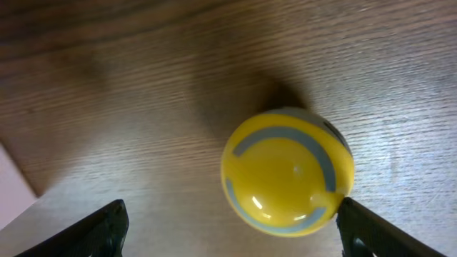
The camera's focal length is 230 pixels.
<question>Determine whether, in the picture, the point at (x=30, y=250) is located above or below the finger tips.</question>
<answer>below</answer>
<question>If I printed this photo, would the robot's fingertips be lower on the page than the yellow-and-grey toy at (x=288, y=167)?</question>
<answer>yes</answer>
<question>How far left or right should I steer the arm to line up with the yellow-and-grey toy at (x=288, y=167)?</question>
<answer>right 2.3 cm</answer>
